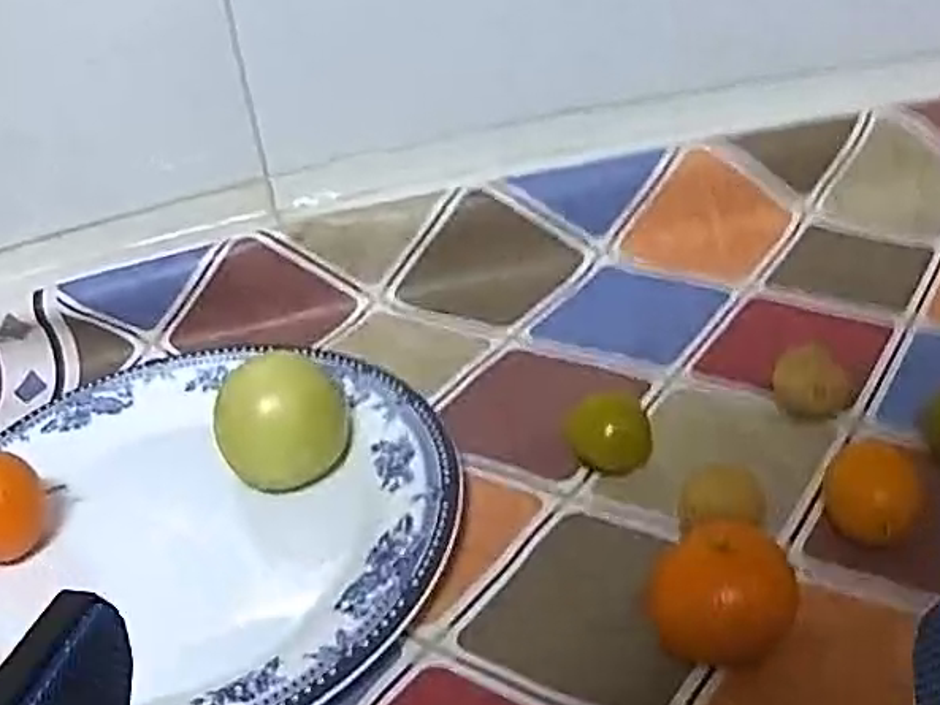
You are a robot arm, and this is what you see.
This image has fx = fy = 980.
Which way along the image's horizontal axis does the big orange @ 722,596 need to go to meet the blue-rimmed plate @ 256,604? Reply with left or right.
left
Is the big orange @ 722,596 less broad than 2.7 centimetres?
no
